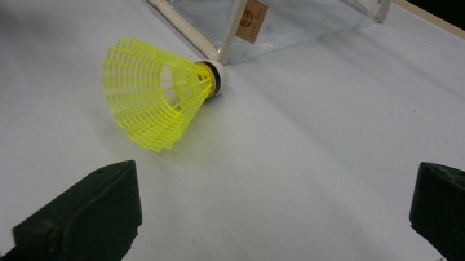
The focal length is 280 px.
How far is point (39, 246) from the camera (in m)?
0.053
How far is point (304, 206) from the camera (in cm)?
16.8
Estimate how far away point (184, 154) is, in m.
0.179
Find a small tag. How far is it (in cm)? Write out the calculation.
Position in the image: (252, 18)
Edge pixels: (241, 17), (261, 24)
Span in the image = sqrt((261 - 241)^2 + (24 - 17)^2) = 21 px
Actual span ≈ 1.7 cm
Distance = focal length * actual span / span in the image = 280 * 1.7 / 21 = 22.7 cm
